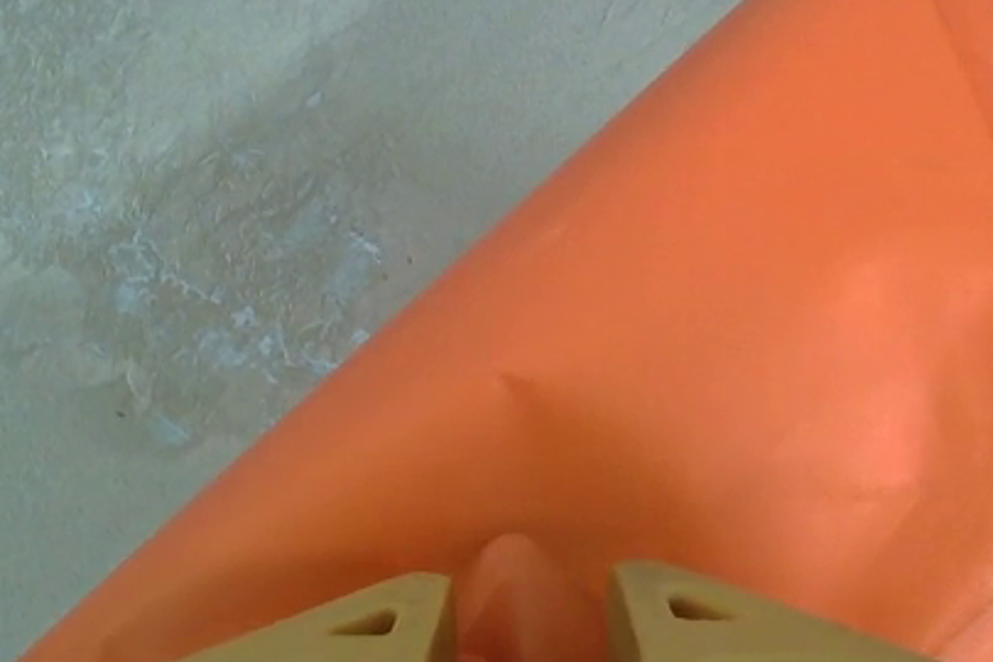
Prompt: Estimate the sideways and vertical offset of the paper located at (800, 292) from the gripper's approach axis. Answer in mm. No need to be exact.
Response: right: 28 millimeters, then up: 26 millimeters

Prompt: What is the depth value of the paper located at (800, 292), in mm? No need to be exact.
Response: 97 millimeters

